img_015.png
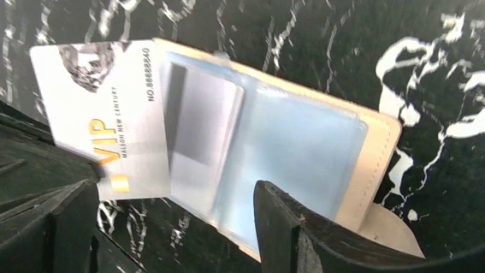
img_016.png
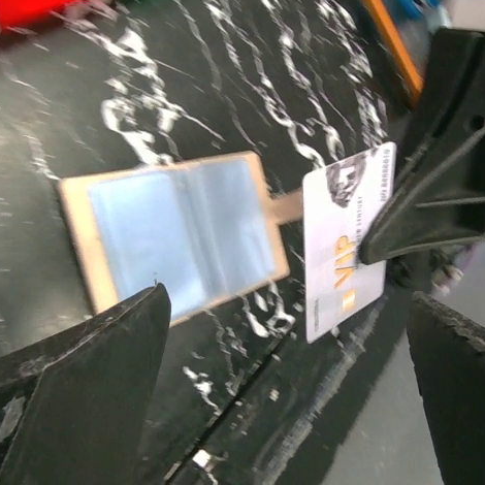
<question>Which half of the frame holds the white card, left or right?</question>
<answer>right</answer>
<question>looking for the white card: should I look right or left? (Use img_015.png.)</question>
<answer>left</answer>
